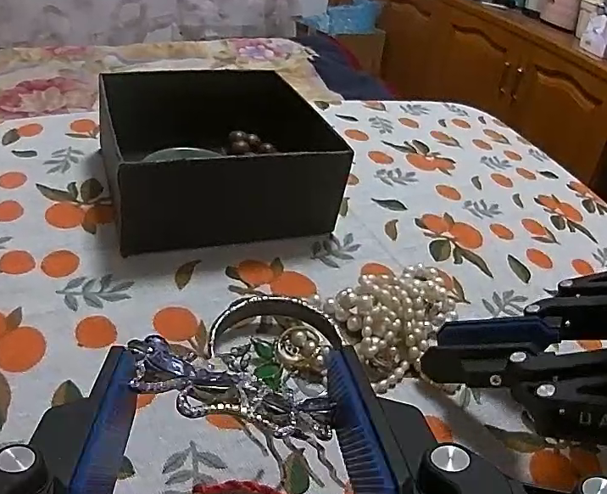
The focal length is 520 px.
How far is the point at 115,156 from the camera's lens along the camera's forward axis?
0.243 m

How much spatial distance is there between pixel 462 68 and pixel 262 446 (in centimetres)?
174.8

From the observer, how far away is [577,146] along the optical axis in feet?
4.451

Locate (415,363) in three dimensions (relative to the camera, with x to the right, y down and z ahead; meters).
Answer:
(0.054, 0.055, 0.242)

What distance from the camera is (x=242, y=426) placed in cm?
20.2

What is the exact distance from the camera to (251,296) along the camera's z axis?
26.3 cm

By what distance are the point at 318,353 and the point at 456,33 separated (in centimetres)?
174.7

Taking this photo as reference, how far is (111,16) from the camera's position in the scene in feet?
6.256

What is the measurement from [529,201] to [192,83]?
0.284 meters

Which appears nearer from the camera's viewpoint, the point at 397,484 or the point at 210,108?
the point at 397,484

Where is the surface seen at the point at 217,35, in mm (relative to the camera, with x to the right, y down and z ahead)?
(-365, -939, 2160)

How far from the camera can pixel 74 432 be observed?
0.082 m

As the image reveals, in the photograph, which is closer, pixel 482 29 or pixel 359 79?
pixel 359 79

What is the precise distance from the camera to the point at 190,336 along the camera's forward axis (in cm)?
23.3

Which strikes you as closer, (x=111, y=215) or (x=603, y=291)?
(x=603, y=291)

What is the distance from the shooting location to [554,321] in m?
0.222

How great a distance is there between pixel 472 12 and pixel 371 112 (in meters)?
1.401

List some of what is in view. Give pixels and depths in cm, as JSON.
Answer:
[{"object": "black box", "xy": [228, 161], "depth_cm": 25.4}, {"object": "crystal hair comb", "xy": [228, 395], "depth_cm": 11.5}]
